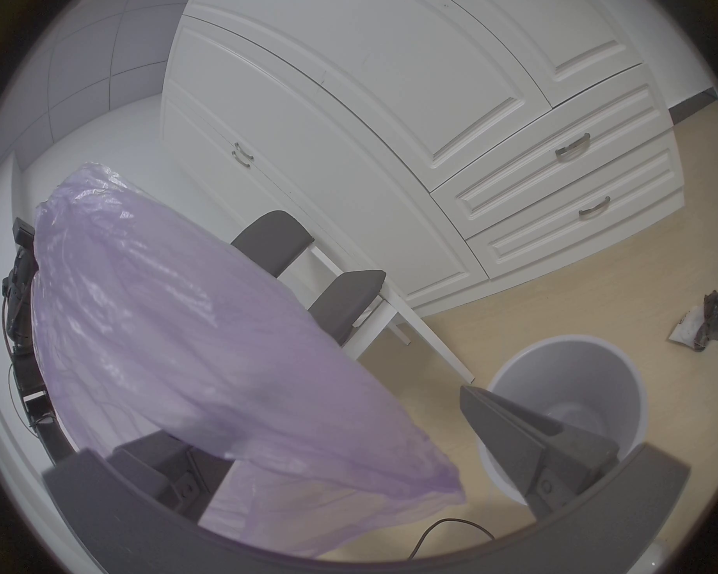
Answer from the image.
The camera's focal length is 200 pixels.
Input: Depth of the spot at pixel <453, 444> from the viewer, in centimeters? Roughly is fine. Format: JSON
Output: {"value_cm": 41}
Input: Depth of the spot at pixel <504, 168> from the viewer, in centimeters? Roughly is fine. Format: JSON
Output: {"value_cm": 40}
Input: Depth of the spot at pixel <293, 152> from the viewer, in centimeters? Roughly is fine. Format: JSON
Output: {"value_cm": 59}
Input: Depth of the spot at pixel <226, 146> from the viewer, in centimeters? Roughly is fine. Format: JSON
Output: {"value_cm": 65}
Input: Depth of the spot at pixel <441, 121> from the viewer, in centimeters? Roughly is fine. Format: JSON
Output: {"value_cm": 39}
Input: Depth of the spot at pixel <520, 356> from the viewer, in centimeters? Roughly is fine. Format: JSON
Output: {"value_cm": 24}
